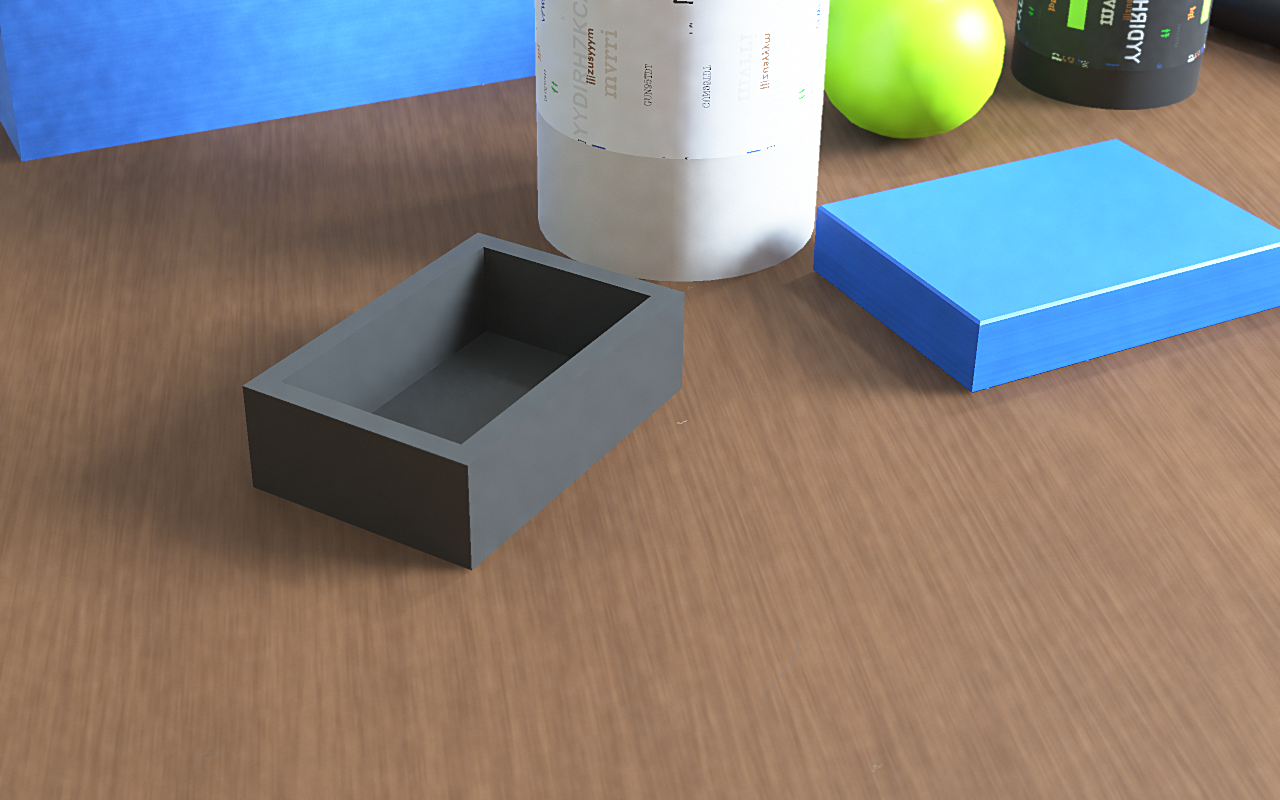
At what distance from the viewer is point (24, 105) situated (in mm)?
649

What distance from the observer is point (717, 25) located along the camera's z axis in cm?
54.9

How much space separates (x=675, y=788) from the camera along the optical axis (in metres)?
0.400

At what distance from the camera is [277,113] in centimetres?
69.0

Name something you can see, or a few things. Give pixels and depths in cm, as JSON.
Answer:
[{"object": "box", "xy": [1047, 261], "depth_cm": 55.5}]

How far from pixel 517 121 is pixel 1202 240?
0.246 metres

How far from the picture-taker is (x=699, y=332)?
1.848ft

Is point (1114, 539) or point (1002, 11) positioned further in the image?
point (1002, 11)

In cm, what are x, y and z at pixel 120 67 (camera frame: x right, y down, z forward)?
(-17.4, -11.1, 65.7)

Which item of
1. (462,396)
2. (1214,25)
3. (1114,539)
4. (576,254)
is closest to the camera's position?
(1114,539)

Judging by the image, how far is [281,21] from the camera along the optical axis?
67.5 centimetres

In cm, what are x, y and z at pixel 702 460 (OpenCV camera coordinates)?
(1.6, 1.6, 50.5)

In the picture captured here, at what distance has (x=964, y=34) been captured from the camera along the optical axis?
2.126 feet

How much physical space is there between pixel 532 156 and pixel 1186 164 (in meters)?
0.223

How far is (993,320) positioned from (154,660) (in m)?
0.236

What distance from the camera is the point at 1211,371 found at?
0.548m

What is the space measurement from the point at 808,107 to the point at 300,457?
7.80 inches
